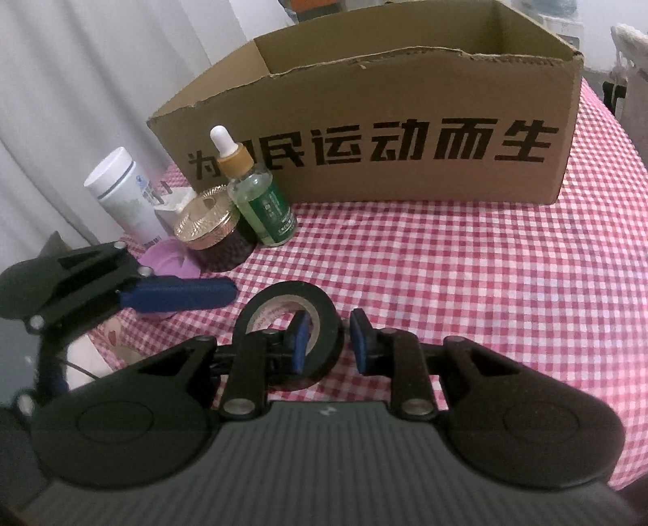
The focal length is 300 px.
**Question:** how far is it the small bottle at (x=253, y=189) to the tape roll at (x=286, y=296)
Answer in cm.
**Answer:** ~7.5 cm

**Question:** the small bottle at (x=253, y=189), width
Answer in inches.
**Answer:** ~1.2 in

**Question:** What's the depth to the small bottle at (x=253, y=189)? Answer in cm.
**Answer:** ~18.5 cm

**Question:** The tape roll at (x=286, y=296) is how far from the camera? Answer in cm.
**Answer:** ~15.8 cm

